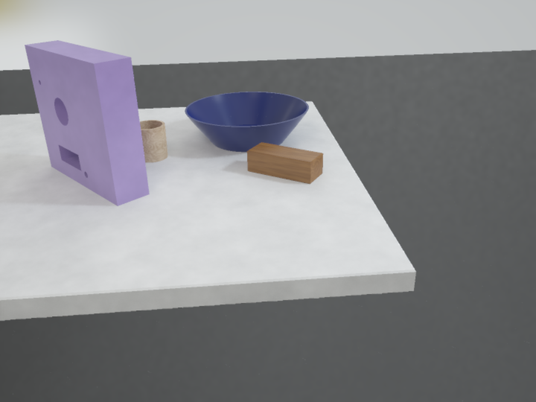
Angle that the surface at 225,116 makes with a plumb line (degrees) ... 37
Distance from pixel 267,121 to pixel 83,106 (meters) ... 0.41
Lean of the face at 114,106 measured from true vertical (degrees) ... 0
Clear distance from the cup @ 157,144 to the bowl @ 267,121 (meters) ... 0.04
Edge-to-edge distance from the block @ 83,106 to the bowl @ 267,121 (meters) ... 0.15
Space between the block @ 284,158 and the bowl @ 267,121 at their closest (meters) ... 0.02
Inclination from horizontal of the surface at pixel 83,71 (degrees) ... 90
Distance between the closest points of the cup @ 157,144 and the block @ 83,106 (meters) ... 0.06
